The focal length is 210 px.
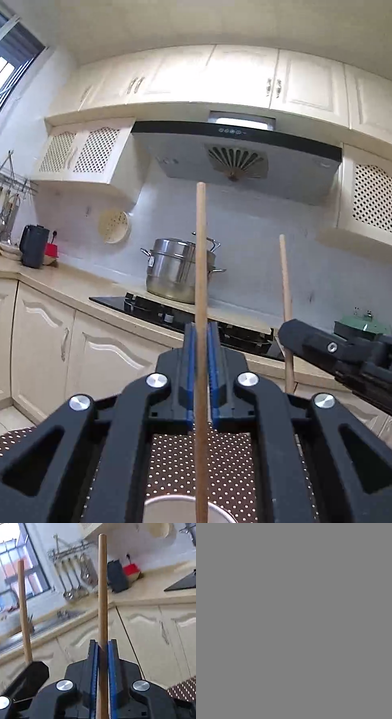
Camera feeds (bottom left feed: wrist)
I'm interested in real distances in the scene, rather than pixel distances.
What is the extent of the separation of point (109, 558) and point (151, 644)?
1262mm

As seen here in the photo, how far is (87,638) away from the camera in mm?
1244

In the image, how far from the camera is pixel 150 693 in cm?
7.5

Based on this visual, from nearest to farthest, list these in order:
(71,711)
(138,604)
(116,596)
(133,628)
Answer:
(71,711) → (138,604) → (133,628) → (116,596)

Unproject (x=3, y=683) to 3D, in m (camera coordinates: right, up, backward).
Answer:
(-0.524, -0.364, -1.028)

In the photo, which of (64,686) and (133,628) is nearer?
(64,686)

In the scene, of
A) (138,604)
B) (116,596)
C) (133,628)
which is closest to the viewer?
(138,604)

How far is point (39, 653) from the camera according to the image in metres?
1.120

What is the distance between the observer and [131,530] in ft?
5.394

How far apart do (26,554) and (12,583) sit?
290 mm

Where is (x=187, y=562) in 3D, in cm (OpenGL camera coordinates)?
(64.5, 41.0, -133.3)

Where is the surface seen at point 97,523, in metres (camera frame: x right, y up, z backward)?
(-0.004, 0.767, -1.484)

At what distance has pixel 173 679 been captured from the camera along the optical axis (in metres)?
1.145

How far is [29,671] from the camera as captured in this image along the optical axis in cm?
14.3

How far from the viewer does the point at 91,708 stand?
2.81 inches

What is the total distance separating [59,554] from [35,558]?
9.20 inches

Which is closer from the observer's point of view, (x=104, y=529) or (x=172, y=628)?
(x=172, y=628)

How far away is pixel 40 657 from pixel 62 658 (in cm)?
13.3

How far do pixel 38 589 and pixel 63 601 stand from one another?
0.270m

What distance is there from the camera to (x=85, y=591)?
1799mm

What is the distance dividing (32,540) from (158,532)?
108.3 centimetres

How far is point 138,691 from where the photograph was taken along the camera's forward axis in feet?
0.251
